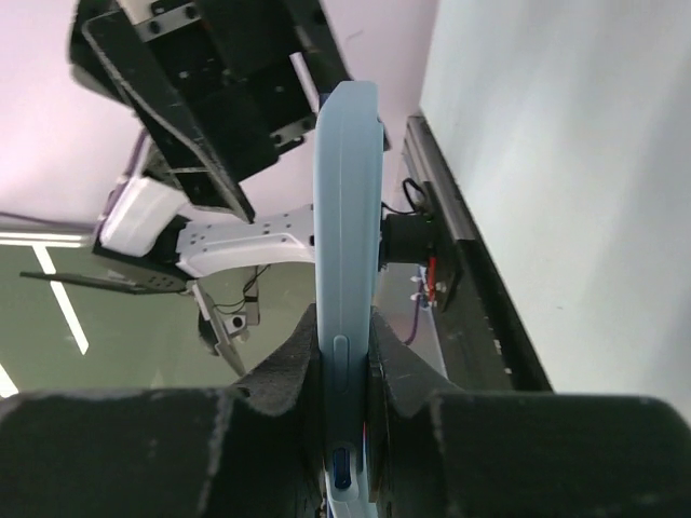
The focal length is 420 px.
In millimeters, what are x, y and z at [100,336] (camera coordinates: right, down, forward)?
(-602, 180, 1010)

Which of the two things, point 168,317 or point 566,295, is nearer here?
point 566,295

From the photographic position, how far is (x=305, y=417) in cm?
6.7

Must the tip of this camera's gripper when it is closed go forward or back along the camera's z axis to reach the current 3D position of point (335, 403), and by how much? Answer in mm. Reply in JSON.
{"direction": "back", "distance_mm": 52}

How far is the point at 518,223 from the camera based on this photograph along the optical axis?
33.3 cm

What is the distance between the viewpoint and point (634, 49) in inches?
8.45

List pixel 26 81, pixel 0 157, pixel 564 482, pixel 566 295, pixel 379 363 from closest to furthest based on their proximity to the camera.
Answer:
pixel 564 482, pixel 379 363, pixel 566 295, pixel 26 81, pixel 0 157

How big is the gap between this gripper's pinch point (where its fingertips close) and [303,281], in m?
0.888

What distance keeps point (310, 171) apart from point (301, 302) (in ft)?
1.233

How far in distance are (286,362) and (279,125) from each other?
0.666 feet

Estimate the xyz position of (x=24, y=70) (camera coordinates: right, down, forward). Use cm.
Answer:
(-52.4, -30.8, 67.2)

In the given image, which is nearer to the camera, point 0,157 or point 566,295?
point 566,295

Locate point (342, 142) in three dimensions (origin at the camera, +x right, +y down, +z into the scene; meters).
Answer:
(-0.001, -0.023, 0.080)

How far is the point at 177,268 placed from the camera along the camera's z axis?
1.778ft

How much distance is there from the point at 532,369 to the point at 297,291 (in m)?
0.778

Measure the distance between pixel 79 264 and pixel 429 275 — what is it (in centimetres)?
79.9

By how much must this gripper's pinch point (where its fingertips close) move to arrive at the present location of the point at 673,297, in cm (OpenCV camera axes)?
(14.4, -0.1, 3.5)

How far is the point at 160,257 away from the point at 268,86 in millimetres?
352

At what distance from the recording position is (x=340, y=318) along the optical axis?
3.58 inches

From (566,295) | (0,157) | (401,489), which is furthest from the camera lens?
(0,157)

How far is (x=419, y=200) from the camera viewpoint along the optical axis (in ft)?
2.036

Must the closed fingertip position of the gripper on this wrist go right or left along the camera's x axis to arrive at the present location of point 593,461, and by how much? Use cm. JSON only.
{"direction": "right", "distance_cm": 1.9}

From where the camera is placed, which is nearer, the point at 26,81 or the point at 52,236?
the point at 26,81

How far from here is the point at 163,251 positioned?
1.740 feet

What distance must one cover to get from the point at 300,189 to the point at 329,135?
30.88 inches

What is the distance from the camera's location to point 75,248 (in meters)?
0.907

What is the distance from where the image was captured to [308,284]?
1.039 metres
